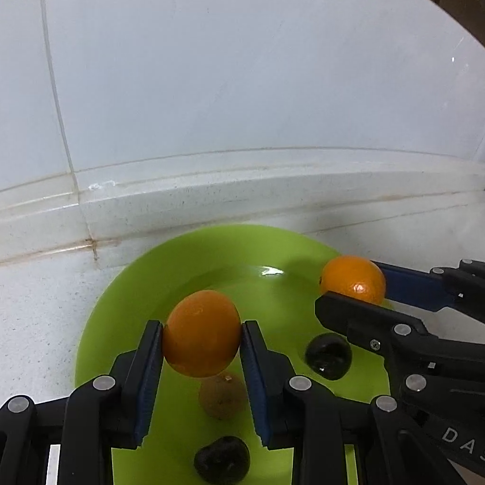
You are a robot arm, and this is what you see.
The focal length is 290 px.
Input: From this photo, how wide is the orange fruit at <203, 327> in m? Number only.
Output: 0.030
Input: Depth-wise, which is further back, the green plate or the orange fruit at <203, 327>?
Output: green plate
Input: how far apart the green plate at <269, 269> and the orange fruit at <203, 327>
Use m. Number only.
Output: 0.119
